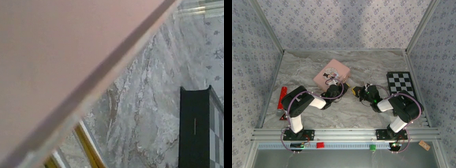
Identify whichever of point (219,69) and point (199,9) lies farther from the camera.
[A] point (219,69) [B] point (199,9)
[A]
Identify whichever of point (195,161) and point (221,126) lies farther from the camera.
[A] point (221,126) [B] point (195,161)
[A]
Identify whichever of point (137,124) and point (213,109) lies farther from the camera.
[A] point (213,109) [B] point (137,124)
[A]
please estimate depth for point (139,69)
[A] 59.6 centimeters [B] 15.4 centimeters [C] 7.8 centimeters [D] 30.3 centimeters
[D]
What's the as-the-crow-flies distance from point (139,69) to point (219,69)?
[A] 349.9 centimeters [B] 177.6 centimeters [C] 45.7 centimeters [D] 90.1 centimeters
[C]
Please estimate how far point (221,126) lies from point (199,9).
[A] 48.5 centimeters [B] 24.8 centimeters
[B]
